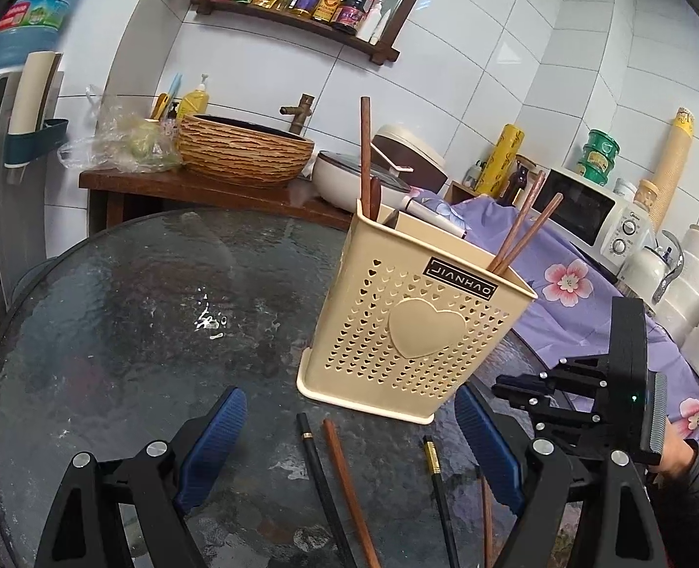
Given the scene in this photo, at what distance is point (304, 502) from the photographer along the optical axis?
157mm

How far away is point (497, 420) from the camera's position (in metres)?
0.084

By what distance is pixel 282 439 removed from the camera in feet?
0.640

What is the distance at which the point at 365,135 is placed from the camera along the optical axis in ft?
0.638

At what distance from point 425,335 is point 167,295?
0.850ft

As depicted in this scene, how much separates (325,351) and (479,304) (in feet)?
0.381

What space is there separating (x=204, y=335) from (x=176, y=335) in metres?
0.028

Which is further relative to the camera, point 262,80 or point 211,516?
point 262,80

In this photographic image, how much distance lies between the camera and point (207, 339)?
252 mm

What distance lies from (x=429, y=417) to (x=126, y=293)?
13.11 inches

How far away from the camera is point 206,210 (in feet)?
1.644

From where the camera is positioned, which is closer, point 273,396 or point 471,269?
point 471,269

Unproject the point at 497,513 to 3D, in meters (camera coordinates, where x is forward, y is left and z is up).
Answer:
(0.179, -0.129, -0.197)

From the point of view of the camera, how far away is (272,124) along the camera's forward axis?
955 mm

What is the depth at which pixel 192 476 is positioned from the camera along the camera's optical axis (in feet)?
0.210

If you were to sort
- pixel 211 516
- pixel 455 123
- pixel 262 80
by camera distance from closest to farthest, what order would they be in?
pixel 211 516 < pixel 262 80 < pixel 455 123

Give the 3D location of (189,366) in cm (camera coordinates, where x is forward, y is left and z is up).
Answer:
(21.7, 13.3, -6.7)
